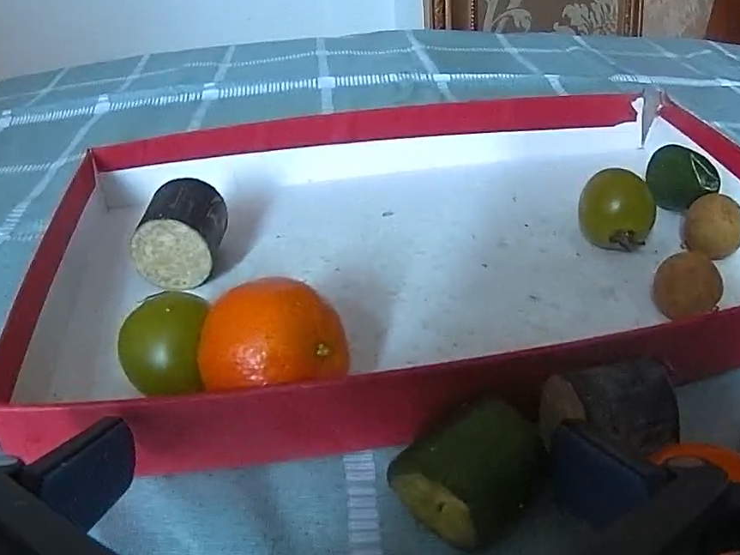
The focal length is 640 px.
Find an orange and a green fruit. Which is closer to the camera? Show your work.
Orange: pixel (272, 330), depth: about 16.5 cm
Green fruit: pixel (615, 202), depth: about 24.8 cm
Compare the depths: 16.5 < 24.8
Closer to the camera: orange
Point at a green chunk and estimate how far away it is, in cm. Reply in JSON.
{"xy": [467, 477], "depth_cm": 13.8}
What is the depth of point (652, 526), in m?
0.07
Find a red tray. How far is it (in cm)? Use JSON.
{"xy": [367, 206], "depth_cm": 30.0}
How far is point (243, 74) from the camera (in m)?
0.53
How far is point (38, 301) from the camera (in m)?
0.21
